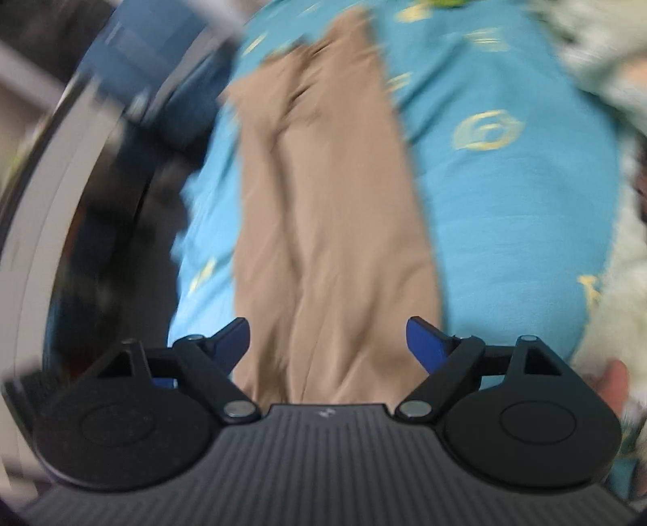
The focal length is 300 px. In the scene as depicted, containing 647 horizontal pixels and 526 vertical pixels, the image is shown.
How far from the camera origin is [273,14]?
745mm

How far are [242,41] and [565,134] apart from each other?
0.964 m

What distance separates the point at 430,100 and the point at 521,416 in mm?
338

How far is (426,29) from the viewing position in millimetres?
363

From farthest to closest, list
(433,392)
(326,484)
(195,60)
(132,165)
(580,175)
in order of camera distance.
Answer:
1. (132,165)
2. (195,60)
3. (580,175)
4. (433,392)
5. (326,484)

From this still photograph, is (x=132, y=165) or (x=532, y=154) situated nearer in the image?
(x=532, y=154)

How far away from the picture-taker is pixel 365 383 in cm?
23.2

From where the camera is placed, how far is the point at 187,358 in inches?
3.04

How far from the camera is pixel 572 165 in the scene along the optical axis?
209 millimetres

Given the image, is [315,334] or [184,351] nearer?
[184,351]

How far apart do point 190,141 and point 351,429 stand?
4.668 feet

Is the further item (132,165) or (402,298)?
(132,165)

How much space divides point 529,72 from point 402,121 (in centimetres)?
18.8

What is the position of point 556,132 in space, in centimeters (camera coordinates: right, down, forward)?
(23.5, -12.6, 22.5)

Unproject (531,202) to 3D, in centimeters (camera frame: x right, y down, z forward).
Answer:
(17.9, -4.6, 21.9)

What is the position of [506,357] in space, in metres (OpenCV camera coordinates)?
(0.055, 0.032, 0.078)

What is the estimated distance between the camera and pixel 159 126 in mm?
1065

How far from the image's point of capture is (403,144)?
11.62 inches

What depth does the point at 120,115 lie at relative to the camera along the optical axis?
735 millimetres

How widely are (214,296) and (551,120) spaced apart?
469mm

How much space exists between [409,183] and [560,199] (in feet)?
0.490

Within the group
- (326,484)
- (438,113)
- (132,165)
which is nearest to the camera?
(326,484)

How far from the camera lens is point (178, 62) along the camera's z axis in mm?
1082
